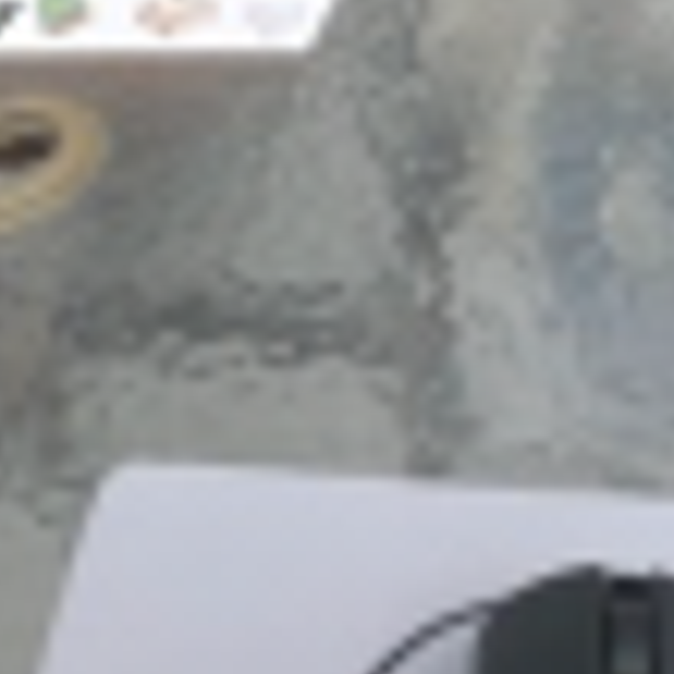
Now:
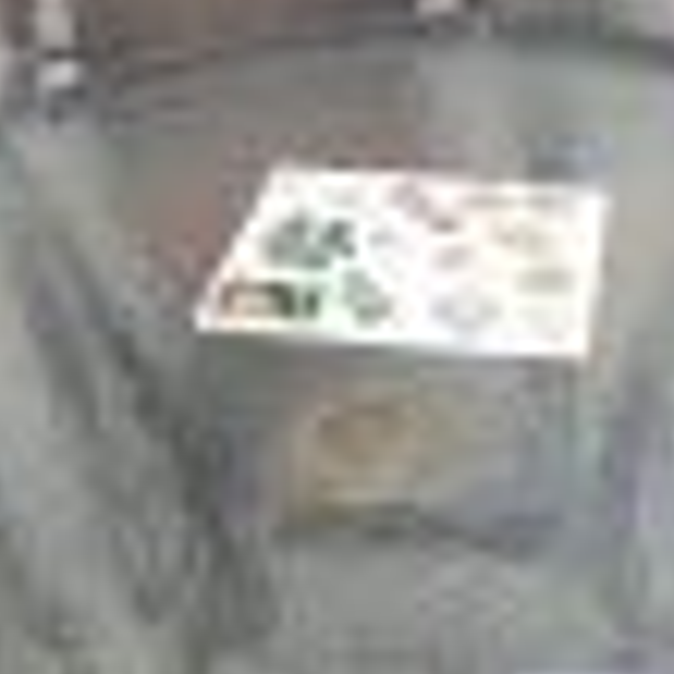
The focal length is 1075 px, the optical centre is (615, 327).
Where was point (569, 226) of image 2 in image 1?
out of view
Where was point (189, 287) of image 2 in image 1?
out of view
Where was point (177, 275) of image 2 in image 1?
out of view
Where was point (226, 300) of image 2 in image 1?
out of view
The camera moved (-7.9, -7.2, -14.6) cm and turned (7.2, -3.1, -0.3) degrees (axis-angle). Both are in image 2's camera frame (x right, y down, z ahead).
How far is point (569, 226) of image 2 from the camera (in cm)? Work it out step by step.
In image 1: out of view, so can't triangulate
Estimated depth ~ 64.2 cm
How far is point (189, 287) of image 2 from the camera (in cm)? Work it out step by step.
In image 1: out of view, so can't triangulate
Estimated depth ~ 58.4 cm
